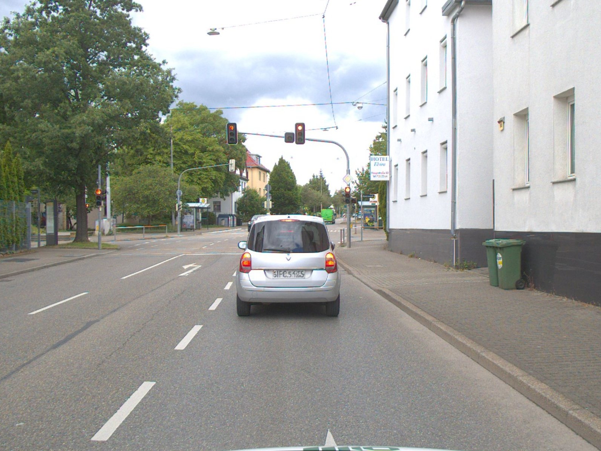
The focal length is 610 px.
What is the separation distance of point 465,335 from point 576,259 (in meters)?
3.81

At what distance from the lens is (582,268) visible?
9905 millimetres

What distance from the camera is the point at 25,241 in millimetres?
29899

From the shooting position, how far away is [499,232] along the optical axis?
530 inches

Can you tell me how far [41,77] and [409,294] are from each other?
25.8 metres

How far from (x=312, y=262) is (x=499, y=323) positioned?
279cm

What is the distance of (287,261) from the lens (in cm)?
909

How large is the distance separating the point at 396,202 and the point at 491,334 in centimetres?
1758

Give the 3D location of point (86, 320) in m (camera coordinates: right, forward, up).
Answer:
(-3.23, 9.28, -1.36)

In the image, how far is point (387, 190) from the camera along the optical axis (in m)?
26.5

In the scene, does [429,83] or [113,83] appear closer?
[429,83]

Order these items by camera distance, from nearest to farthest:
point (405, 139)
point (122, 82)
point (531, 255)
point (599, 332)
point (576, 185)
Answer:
point (599, 332), point (576, 185), point (531, 255), point (405, 139), point (122, 82)

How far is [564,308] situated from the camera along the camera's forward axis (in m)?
9.18

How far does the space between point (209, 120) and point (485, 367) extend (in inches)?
2873

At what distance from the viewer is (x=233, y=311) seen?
33.3 ft

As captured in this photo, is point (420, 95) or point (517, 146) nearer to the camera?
point (517, 146)

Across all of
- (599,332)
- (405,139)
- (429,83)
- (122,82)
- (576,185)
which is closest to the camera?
(599,332)

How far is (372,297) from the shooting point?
39.2 ft

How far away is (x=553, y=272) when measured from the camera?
10.9m

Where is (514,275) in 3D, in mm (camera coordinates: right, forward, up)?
(4183, 11768, -939)

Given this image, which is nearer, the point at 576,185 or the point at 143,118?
the point at 576,185

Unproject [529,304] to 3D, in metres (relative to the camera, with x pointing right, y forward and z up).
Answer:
(3.68, 9.65, -1.22)

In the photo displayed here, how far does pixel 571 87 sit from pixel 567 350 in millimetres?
5412
